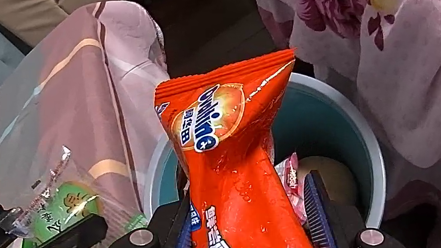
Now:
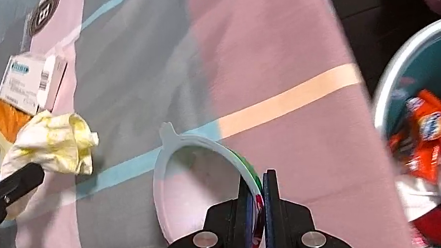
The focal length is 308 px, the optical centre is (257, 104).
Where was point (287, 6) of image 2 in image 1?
[80, 123]
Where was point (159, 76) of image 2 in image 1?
[29, 180]
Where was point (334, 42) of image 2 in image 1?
[98, 145]
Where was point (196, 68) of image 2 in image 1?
[42, 173]
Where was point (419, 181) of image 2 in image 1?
hidden
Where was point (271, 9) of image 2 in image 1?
[73, 127]
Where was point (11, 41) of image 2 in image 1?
out of view
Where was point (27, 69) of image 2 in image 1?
out of view
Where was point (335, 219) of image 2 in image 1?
out of view
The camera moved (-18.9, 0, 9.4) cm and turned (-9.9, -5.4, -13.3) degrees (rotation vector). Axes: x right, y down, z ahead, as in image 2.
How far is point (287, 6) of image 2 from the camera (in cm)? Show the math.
In image 1: (80, 123)
Lens distortion: too large to triangulate
Depth ~ 22.9 cm
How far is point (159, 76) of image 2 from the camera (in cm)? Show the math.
In image 1: (29, 180)
Lens distortion: too large to triangulate
Depth ~ 24.6 cm
